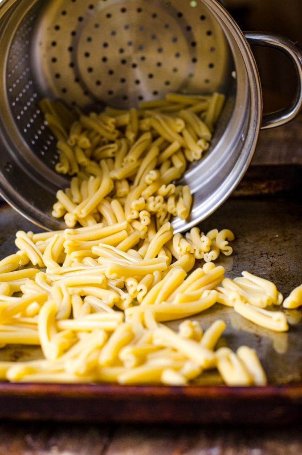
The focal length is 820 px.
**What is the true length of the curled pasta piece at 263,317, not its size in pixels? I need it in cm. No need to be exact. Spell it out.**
Five centimetres

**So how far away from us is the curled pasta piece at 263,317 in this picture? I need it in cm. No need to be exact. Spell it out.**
Sixty-five centimetres

